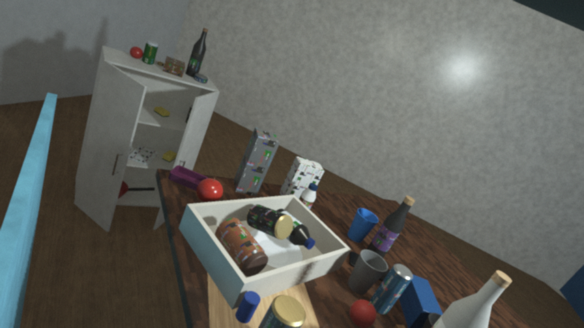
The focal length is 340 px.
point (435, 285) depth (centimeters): 112.6
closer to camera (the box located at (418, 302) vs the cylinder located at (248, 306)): cylinder
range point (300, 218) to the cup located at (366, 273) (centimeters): 27.3
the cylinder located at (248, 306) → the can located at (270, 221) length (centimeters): 24.4
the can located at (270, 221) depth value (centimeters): 87.1
